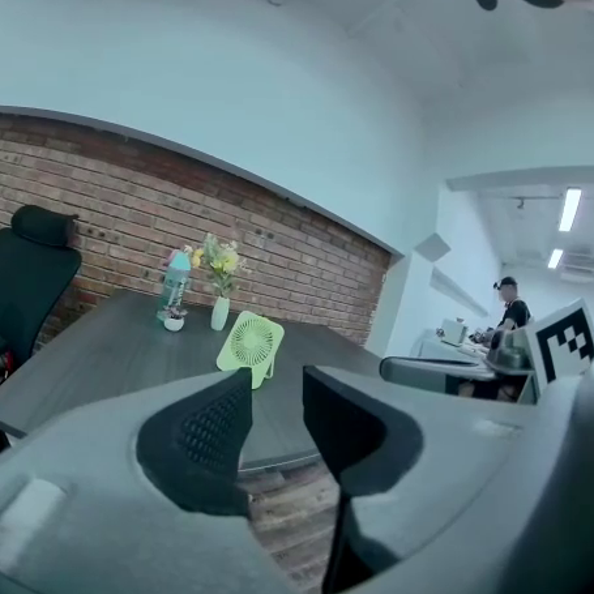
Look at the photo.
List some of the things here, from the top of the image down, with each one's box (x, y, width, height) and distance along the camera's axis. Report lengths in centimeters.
- yellow flower bouquet: [192, 234, 53, 64]; 69.7 cm
- teal water bottle: [157, 249, 34, 72]; 61.8 cm
- white flower vase: [211, 296, 19, 36]; 70.5 cm
- green portable fan: [217, 311, 68, 78]; 46.9 cm

